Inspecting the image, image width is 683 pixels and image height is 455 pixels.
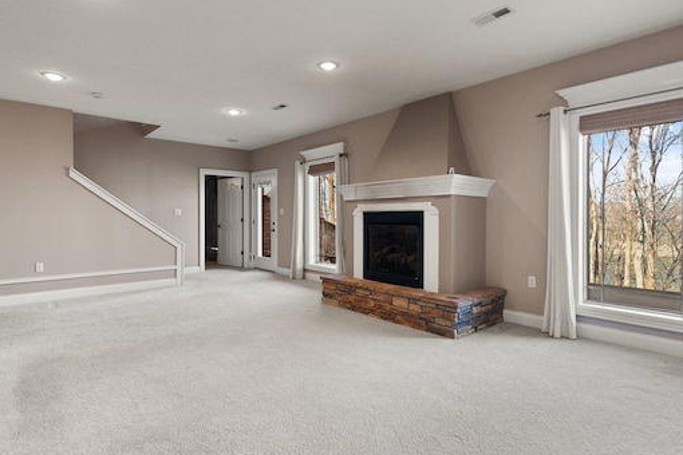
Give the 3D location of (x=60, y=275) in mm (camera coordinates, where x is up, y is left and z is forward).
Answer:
(-634, 3735, 5421)

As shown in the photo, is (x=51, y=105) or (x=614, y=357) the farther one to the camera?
(x=51, y=105)

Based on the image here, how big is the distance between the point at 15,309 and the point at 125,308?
1253 mm

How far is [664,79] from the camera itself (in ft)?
9.73

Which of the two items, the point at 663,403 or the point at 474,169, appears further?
the point at 474,169

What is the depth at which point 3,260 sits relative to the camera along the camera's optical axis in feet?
16.5

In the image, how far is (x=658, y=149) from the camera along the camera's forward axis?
10.9 feet

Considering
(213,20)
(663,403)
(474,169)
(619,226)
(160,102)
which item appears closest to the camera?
(663,403)

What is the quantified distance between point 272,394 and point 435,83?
3485 millimetres

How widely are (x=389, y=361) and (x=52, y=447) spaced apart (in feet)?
6.66

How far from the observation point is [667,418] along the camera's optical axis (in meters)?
2.09

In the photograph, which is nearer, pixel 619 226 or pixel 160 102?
pixel 619 226

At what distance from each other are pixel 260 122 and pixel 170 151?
2.56 m

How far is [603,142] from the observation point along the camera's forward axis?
3.60 meters

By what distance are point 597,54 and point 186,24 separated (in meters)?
3.46

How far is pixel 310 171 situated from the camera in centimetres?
687

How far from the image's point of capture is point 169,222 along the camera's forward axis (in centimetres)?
764

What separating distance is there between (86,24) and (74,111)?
10.1 ft

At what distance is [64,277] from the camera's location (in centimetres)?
546

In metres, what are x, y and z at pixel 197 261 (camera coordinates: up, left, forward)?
(-0.68, 2.84, 7.94)

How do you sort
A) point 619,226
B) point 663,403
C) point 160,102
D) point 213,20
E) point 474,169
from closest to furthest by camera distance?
point 663,403 → point 213,20 → point 619,226 → point 474,169 → point 160,102

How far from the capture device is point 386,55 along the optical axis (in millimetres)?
3542

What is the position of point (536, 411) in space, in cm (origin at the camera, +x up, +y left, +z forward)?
(-104, -111, 219)
